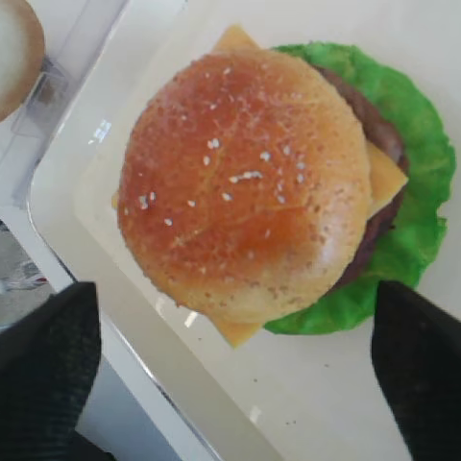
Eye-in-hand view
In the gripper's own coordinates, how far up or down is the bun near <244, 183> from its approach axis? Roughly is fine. Move the gripper 0.03 metres up.
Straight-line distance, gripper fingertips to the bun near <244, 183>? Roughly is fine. It measures 0.03 metres.
